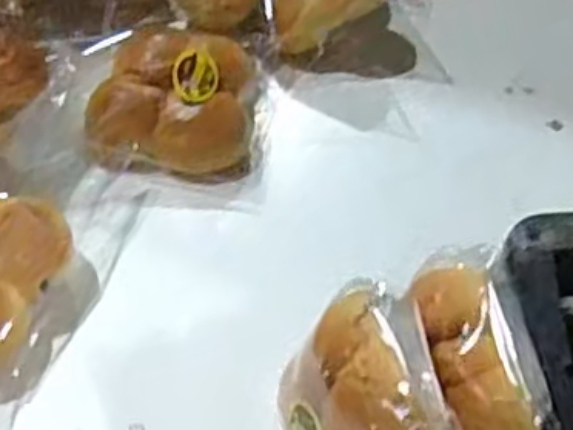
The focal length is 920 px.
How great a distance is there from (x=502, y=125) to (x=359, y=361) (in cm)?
29.1

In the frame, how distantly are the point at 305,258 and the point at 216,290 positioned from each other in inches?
2.33

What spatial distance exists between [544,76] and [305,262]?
0.774 feet

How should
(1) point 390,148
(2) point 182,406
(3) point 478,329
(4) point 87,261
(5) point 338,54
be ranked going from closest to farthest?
(3) point 478,329, (2) point 182,406, (4) point 87,261, (1) point 390,148, (5) point 338,54

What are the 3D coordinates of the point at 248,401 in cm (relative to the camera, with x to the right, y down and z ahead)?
(-2.1, 10.3, 51.3)

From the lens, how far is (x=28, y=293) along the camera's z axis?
20.32 inches

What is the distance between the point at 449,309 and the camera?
43.1 centimetres

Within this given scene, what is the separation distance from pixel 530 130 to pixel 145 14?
0.279 meters

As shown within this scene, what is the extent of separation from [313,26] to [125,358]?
0.268 metres

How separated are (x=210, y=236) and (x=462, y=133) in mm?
188

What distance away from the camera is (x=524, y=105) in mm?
656

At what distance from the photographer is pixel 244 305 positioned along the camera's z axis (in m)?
0.553

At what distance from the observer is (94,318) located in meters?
0.539

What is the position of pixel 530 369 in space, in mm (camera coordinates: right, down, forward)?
(103, 65, 408)

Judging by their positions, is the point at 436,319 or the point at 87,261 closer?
the point at 436,319

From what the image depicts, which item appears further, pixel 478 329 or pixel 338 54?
pixel 338 54

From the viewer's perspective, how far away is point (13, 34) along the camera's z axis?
57.6 centimetres

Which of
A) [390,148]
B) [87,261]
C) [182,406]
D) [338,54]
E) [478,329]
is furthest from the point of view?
[338,54]

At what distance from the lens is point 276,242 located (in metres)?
0.582

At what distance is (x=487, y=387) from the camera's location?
0.411 meters

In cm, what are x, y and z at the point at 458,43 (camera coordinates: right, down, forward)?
(12.6, -12.7, 69.5)

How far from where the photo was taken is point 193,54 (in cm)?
60.4

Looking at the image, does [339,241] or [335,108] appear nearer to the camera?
[339,241]
